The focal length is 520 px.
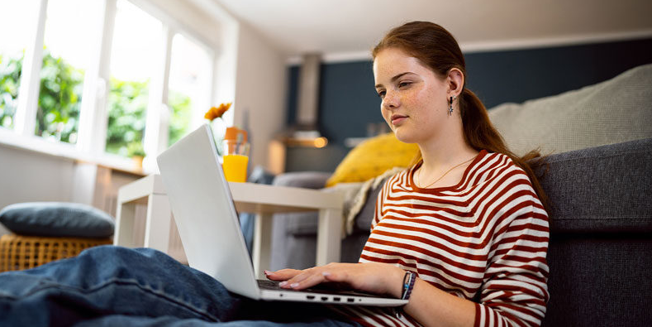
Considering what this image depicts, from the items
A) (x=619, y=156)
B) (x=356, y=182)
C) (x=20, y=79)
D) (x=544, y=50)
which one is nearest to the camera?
(x=619, y=156)

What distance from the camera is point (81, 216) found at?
8.05ft

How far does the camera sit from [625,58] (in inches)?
193

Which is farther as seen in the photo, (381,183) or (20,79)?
(20,79)

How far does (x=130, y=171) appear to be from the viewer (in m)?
3.81

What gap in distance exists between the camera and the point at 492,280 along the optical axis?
869 millimetres

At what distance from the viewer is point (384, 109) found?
3.62 ft

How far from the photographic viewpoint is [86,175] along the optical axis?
3432 millimetres

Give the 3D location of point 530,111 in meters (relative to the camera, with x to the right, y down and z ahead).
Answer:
(0.72, -0.18, 1.82)

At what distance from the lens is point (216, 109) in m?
1.59

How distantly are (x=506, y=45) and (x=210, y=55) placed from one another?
2.98m

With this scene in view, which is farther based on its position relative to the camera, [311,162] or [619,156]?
[311,162]

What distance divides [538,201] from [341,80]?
5018 mm

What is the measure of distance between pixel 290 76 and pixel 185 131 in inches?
70.6

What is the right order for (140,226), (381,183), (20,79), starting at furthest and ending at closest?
(140,226) > (20,79) > (381,183)

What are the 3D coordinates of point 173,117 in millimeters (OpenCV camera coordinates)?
(-1348, -401, 4565)

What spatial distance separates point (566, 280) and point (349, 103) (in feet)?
15.6

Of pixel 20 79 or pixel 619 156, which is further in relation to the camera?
pixel 20 79

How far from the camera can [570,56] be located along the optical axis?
5071 millimetres

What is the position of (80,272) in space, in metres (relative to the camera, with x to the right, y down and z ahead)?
(-0.31, 0.14, 0.65)

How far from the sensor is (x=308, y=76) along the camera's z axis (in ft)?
19.1

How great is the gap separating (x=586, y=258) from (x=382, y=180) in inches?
34.1

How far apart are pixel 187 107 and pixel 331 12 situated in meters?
1.60
